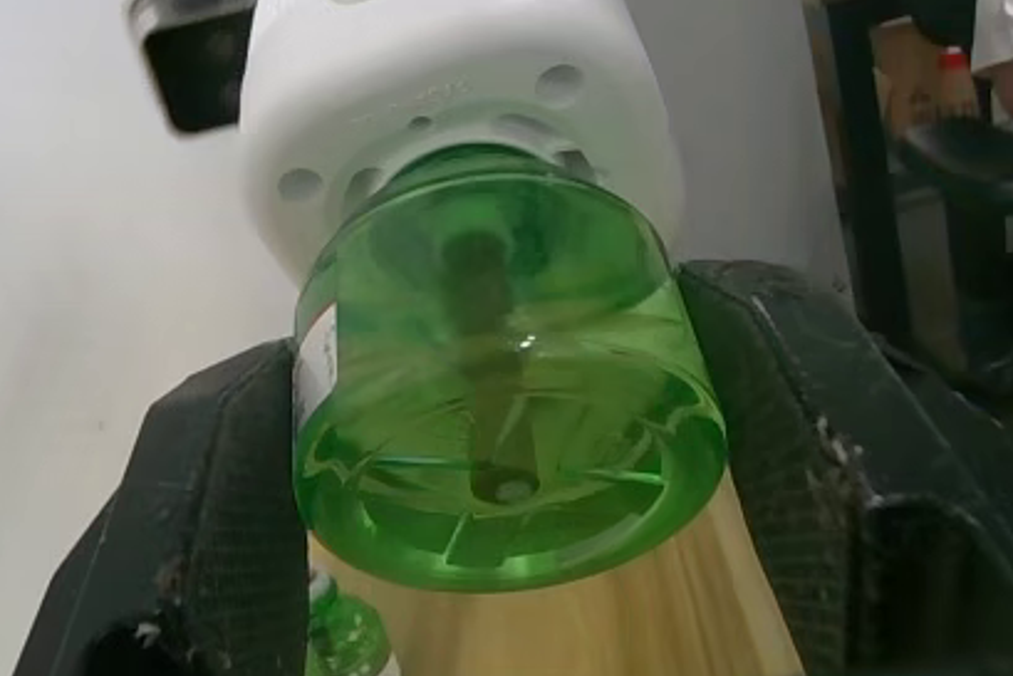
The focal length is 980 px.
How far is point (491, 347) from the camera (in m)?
0.09
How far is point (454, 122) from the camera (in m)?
0.11
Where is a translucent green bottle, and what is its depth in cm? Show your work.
Pixel: (568, 451)
Edges: (510, 149), (510, 588)
Apparent size = 588 − 149 = 439 px
Real size ≈ 4.6 cm
Distance from the camera = focal length × real size ÷ apparent size = 980 × 4.6 ÷ 439 = 10.3 cm
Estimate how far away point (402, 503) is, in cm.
9.6
